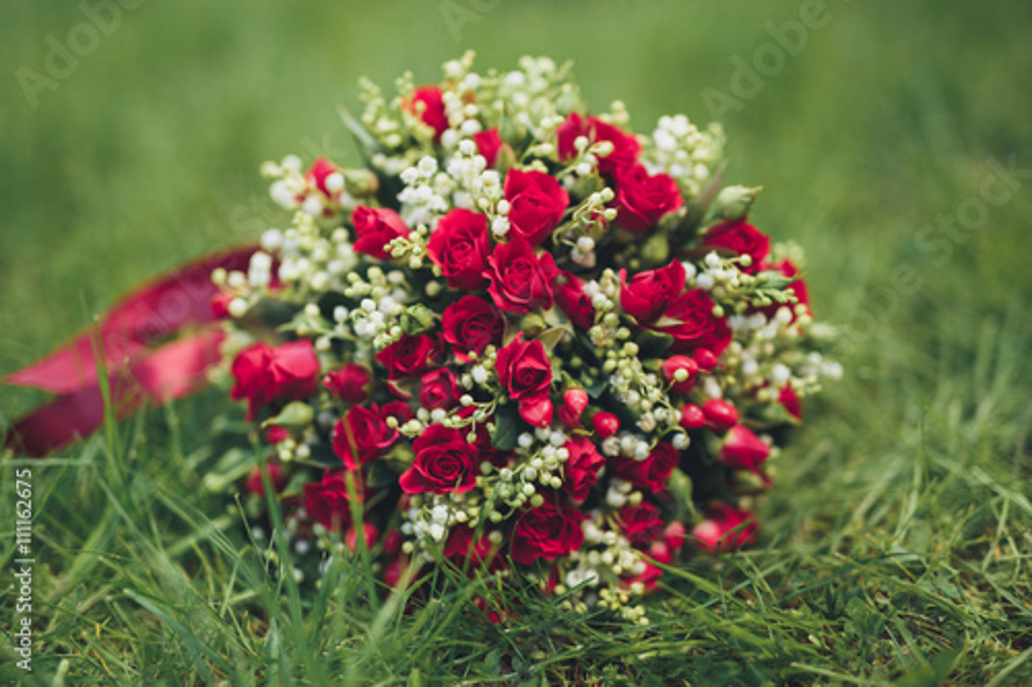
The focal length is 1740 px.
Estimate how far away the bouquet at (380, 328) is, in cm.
73.8
